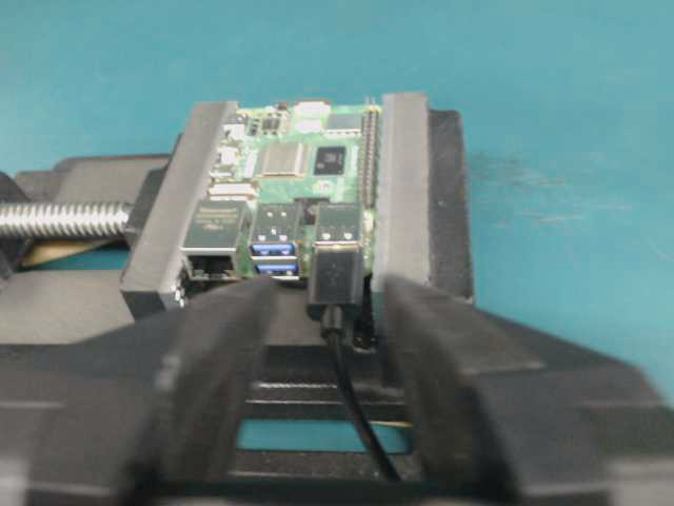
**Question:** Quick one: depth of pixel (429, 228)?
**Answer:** approximately 0.206 m

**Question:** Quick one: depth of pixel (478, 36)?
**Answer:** approximately 0.396 m

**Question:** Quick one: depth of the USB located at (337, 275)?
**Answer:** approximately 0.177 m

